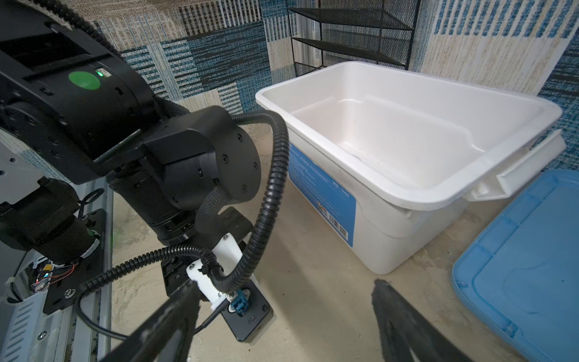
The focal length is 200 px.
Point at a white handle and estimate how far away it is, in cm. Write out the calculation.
Position in the image: (501, 185)
Endpoints: (512, 163), (525, 183)
Span in pixels = √((525 - 512)² + (183 - 163)²) = 24 px
Real span ≈ 1.8 cm
Depth = focal length × real span / span in pixels = 200 × 1.8 / 24 = 15.0 cm
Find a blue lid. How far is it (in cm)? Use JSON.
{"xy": [515, 273], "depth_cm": 25.5}
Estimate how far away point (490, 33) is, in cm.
38.8
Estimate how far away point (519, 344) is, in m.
0.207
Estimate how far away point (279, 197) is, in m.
0.104
